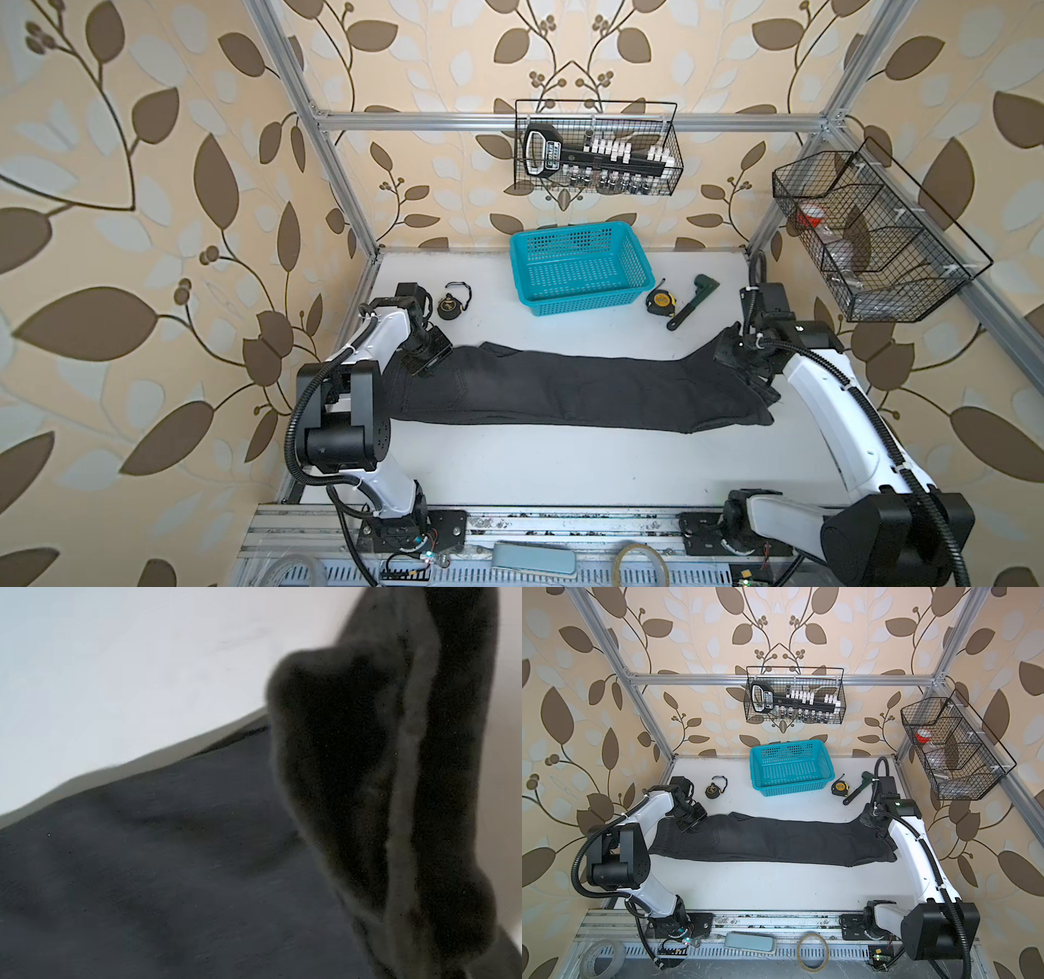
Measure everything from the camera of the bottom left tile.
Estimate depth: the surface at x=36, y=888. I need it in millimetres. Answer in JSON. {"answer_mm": 317}
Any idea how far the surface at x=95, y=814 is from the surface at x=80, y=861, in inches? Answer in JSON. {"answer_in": 1.0}
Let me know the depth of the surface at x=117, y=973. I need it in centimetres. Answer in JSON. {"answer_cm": 30.7}
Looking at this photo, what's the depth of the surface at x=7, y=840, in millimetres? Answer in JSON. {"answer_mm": 320}
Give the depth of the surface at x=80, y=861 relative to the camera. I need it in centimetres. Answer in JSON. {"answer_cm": 30.8}
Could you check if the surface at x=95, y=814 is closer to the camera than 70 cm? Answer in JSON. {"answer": true}
